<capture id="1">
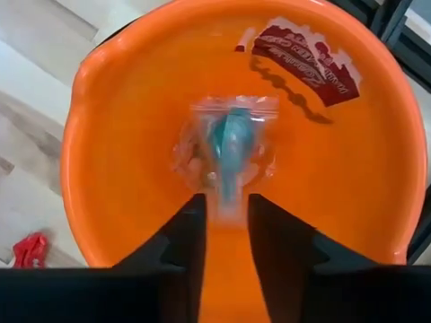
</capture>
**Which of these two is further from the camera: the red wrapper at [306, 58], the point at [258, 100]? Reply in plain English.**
I'd go with the point at [258, 100].

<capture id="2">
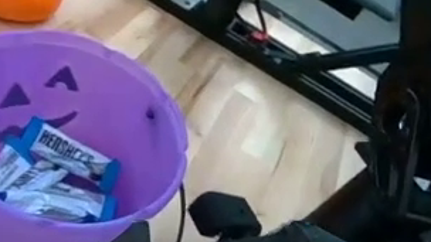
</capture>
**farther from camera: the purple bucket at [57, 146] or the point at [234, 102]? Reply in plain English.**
The point at [234, 102] sits farther back.

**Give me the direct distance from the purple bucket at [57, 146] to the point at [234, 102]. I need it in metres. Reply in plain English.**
Estimated: 0.287 m.

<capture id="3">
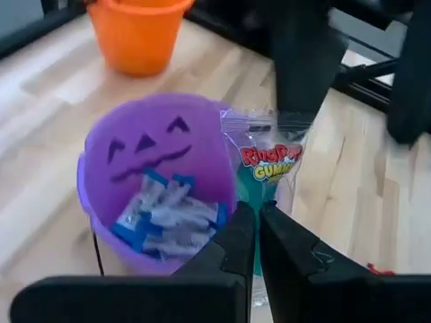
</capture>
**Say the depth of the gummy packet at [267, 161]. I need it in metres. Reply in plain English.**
Looks like 0.107 m.

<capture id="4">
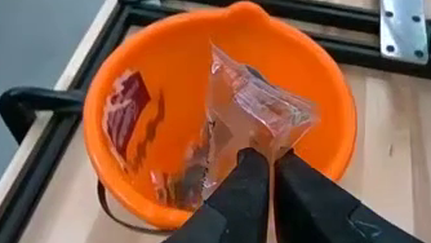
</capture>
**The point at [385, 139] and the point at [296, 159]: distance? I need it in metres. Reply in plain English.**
Just about 0.335 m.

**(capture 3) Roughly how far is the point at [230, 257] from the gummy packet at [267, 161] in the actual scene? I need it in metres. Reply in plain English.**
Close to 0.050 m.

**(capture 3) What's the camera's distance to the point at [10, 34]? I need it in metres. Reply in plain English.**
Close to 0.482 m.

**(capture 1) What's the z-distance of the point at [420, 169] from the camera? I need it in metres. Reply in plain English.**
Close to 0.136 m.

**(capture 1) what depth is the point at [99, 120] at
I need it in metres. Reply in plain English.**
Approximately 0.135 m.

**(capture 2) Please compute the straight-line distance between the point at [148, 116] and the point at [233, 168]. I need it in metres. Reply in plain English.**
Best guess: 0.191 m.

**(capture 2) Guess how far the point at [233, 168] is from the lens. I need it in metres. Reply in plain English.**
The camera is 0.544 m from the point at [233, 168].

